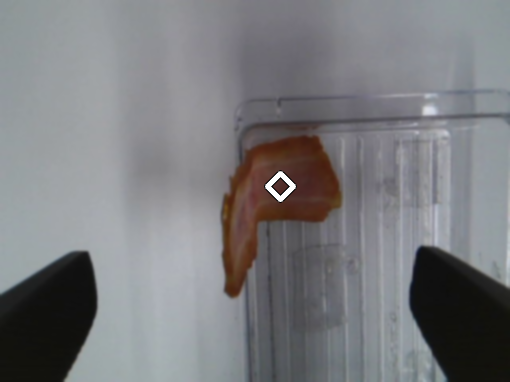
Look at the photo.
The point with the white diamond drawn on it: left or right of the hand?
right
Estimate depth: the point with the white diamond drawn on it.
22.6 cm
